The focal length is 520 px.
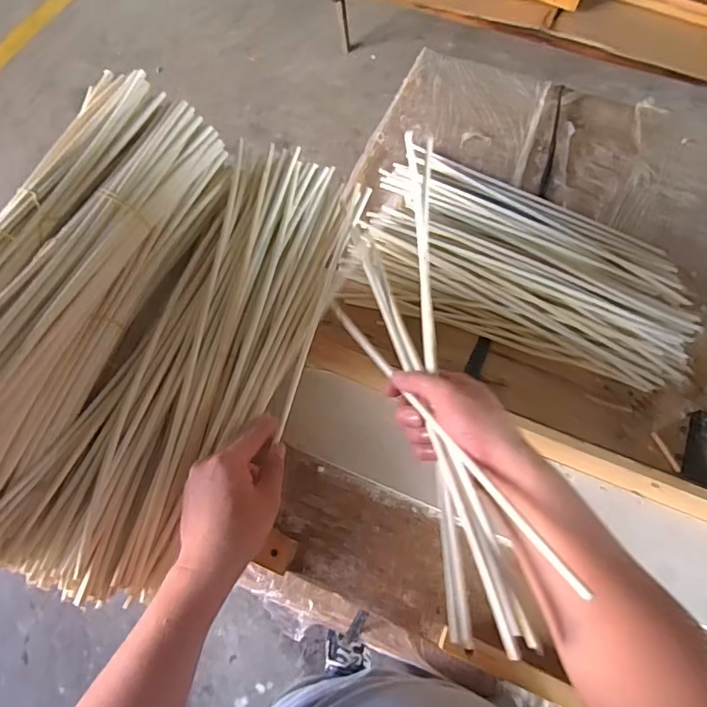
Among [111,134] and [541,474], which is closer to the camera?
[541,474]

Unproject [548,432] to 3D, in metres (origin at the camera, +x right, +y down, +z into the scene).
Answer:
(0.213, 0.086, 0.567)

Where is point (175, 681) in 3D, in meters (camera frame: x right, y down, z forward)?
(-0.127, 0.236, 0.376)

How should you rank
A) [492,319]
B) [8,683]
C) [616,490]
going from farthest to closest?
[8,683], [492,319], [616,490]

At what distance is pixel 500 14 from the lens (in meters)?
1.730

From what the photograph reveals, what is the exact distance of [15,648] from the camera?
131.3 centimetres

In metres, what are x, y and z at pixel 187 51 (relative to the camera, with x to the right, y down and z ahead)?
(-0.696, -1.267, 2.180)

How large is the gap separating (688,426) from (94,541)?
69.6cm

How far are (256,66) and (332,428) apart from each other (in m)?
2.100

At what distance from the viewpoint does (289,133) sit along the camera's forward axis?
186.5cm

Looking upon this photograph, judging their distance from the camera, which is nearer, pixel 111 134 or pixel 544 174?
pixel 111 134

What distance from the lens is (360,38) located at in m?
2.241

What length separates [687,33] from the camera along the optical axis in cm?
165.7

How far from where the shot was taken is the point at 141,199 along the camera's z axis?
50.8cm

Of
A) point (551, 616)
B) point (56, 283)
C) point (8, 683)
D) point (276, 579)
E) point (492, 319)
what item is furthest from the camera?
point (8, 683)

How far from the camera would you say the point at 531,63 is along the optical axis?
216.1cm

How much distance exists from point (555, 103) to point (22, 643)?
1.733 m

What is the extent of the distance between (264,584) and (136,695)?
0.978 ft

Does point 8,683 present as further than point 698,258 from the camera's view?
Yes

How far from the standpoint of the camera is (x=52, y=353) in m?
0.480

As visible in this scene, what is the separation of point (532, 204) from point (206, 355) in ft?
1.913

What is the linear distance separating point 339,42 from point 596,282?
1812 mm

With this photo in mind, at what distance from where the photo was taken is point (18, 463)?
477mm
